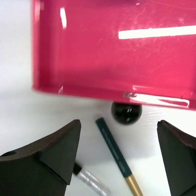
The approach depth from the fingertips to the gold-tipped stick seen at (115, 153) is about 1.0 cm.
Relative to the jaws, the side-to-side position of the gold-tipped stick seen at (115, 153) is 0.6 cm to the left.
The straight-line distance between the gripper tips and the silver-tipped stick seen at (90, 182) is 13.3 cm.
